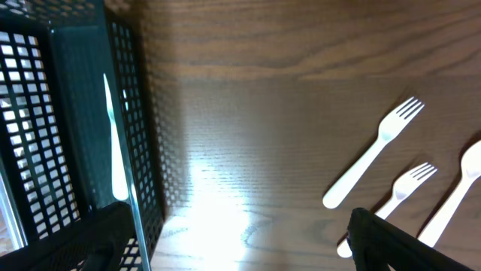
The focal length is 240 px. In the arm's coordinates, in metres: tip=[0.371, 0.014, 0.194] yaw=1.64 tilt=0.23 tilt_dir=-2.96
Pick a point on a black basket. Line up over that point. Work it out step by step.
Black basket: at (69, 44)
Where the gripper would land: (243, 129)
Offset right in the image ≈ -0.202 m
Offset up in the image ≈ 0.097 m
Image right, in the arm's axes = (cos(yaw), sin(yaw)) = (cos(1.64), sin(1.64)) = (-0.069, 0.998)
Image up, in the arm's axes = (-sin(yaw), cos(yaw)) = (-0.998, -0.069)
Move = offset right * image right + offset up * image up = -0.202 * (-0.069, 0.998) + 0.097 * (-0.998, -0.069) = (-0.083, -0.208) m
Target = tip + move = (0.371, 0.014) + (-0.083, -0.208) = (0.288, -0.194) m
Length of the move = sqrt((-0.083)^2 + (-0.208)^2) = 0.224 m
Lined up before the move (within 0.02 m)? 0.224 >= 0.02, so no
